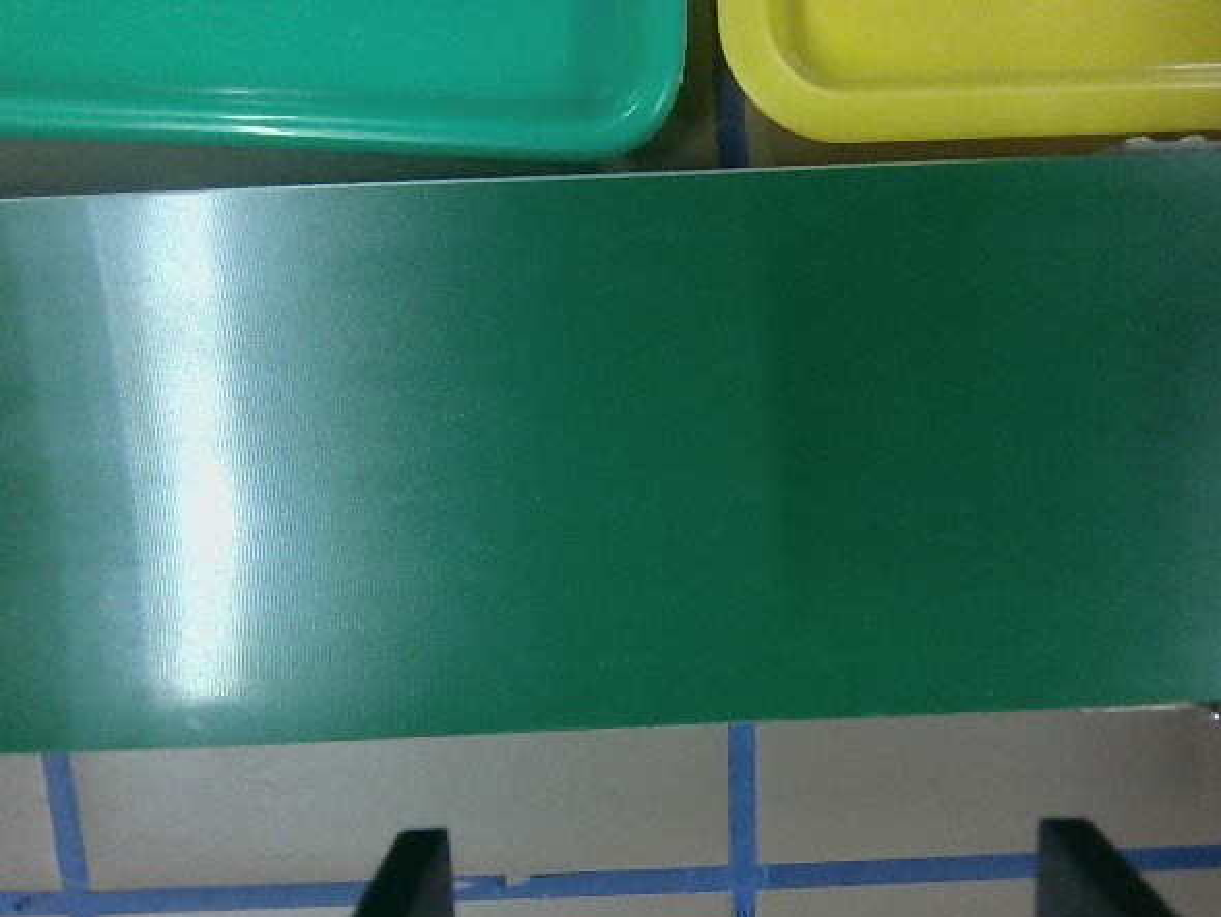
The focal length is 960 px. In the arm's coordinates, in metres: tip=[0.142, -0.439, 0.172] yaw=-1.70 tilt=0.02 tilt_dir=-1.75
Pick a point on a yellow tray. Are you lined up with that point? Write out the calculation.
Yellow tray: at (839, 71)
Spot straight below the gripper: (703, 660)
Gap right in the image ≈ 0.049 m
Gap up in the image ≈ 0.174 m
Image right, in the arm's axes = (cos(yaw), sin(yaw)) = (cos(-1.70), sin(-1.70)) = (-0.129, -0.992)
Image up, in the arm's axes = (-sin(yaw), cos(yaw)) = (0.992, -0.129)
Move = gap right × image right + gap up × image up = 0.049 × (-0.129, -0.992) + 0.174 × (0.992, -0.129) = (0.166, -0.071) m
Target = tip + move = (0.142, -0.439) + (0.166, -0.071) = (0.308, -0.510) m
Length of the move = √(0.166² + (-0.071)²) = 0.181 m
Lined up (within 0.02 m)? 0.181 ≥ 0.02, so no
